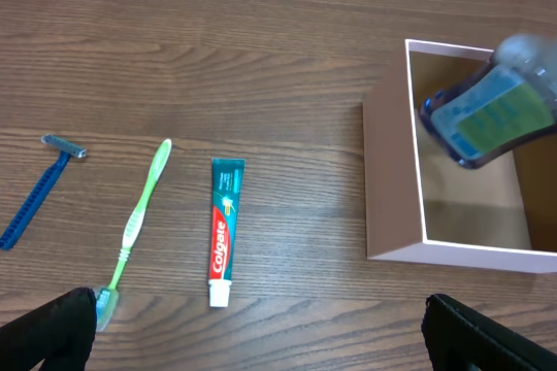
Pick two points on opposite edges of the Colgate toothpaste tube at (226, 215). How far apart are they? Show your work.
Physical size ≈ 14.4 cm
Edge pixels: (223, 308), (228, 159)
Apparent size = √((228 − 223)² + (308 − 159)²) = 149 px
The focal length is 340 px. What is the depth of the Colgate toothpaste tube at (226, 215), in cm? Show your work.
Distance from the camera = focal length × physical size / apparent size = 340 × 14.4 / 149 = 32.9 cm
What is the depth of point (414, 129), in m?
0.270
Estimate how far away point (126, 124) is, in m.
0.358
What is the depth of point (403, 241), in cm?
26.7
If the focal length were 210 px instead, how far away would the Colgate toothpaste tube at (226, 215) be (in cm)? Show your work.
Distance from the camera = focal length × physical size / apparent size = 210 × 14.4 / 149 = 20.3 cm
